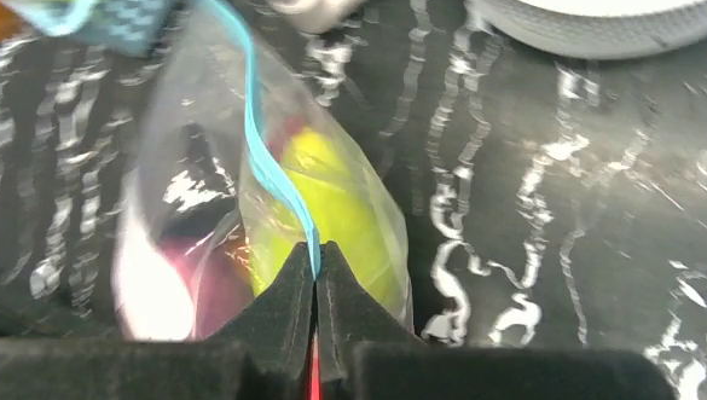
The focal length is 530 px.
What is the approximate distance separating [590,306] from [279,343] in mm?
270

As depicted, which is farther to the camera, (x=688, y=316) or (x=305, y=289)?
(x=688, y=316)

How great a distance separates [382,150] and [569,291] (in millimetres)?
143

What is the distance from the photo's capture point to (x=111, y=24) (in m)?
0.376

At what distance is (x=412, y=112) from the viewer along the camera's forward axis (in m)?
0.348

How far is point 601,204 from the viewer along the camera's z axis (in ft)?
1.006

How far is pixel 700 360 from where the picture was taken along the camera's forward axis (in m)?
0.286

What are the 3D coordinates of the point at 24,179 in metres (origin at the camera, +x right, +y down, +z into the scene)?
(-0.308, -0.019, 0.470)

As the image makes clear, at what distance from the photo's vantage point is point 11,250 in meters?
0.470

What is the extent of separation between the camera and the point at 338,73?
368 mm

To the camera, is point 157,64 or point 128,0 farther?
point 157,64

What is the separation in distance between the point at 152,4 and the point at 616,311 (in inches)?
15.22

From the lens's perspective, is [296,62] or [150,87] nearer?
[296,62]

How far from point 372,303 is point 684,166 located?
26.4 centimetres

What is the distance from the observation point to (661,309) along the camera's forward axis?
293 mm

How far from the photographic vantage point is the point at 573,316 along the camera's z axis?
308 millimetres

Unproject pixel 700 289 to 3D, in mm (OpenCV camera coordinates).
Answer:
(183, 47, 288)

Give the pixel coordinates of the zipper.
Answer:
(260, 144)
